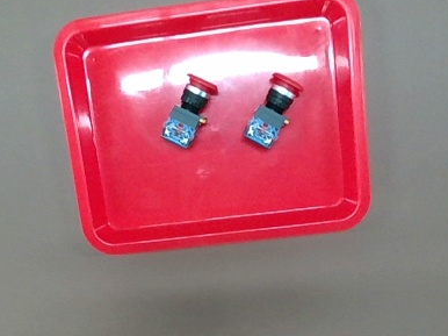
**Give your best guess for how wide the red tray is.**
329 millimeters or so.

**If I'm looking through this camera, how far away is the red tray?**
The depth is 540 millimeters.

